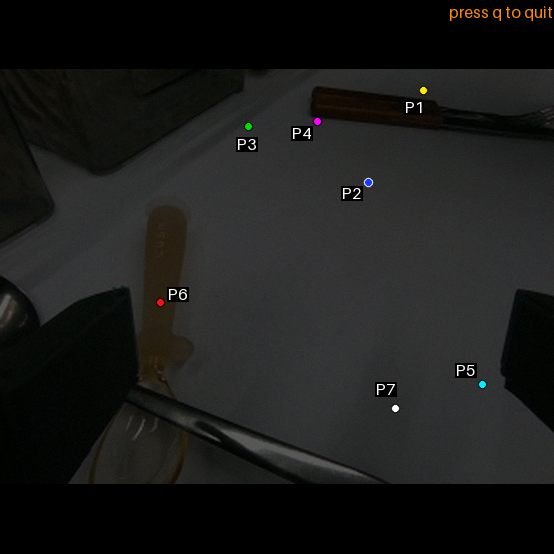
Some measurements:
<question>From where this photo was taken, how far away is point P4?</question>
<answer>Roughly 27.3 centimetres.</answer>
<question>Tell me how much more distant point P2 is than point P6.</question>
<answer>Roughly 7.9 centimetres.</answer>
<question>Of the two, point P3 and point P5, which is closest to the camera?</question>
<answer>Point P5.</answer>
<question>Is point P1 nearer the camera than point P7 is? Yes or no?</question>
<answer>No.</answer>
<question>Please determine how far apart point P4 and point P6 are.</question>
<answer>Roughly 19.1 centimetres.</answer>
